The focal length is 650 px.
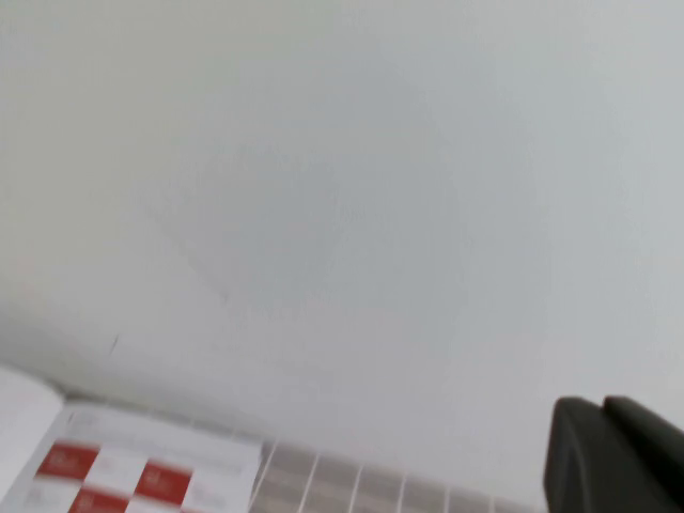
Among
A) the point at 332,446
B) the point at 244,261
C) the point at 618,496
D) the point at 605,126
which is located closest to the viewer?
the point at 618,496

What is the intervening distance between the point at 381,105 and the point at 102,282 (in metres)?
0.325

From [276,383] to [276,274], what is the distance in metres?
0.140

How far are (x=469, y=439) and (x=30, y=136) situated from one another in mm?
482

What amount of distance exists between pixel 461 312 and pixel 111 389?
0.395 metres

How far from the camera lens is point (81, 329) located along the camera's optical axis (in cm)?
65.9

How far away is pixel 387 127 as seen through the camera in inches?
18.01

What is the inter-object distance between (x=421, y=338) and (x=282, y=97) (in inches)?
9.55

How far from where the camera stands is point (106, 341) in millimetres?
661

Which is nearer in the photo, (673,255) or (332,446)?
(673,255)

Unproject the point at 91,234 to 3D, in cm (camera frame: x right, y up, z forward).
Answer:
(-22.0, 3.2, 57.8)

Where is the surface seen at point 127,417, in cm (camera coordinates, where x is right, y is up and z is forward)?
(-21.7, -15.0, 66.6)

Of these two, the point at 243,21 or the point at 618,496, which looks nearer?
the point at 618,496

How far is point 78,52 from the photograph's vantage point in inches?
18.64

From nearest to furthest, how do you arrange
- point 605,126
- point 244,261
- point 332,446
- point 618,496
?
point 618,496
point 605,126
point 244,261
point 332,446

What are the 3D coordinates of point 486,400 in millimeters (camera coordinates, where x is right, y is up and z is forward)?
(137, -121, 607)

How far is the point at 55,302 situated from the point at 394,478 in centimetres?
39.0

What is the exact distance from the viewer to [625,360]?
545 millimetres

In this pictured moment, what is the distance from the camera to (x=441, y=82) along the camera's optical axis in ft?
1.414

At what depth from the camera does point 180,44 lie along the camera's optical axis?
17.83 inches

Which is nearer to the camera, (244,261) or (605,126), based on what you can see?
(605,126)

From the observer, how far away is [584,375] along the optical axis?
56.4 cm

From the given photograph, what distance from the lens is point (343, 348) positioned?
1.969 ft
